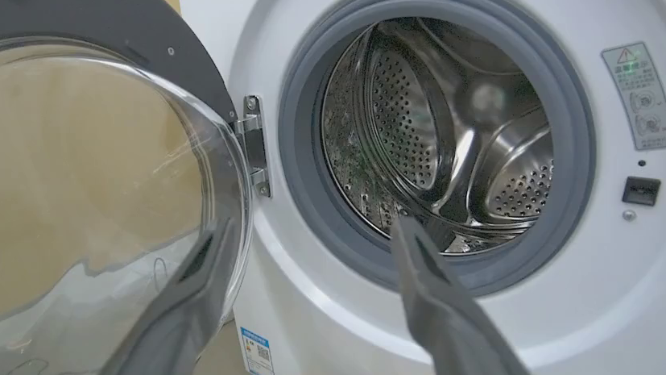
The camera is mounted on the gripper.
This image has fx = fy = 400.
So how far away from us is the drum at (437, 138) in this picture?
0.799 meters
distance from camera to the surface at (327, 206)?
0.550 meters
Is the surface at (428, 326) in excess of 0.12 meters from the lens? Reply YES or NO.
NO
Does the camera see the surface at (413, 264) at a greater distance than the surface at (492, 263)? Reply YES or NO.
NO
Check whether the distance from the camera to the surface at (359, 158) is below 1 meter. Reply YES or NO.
YES
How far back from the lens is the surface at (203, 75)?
0.459 meters
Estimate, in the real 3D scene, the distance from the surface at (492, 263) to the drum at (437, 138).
0.423 meters
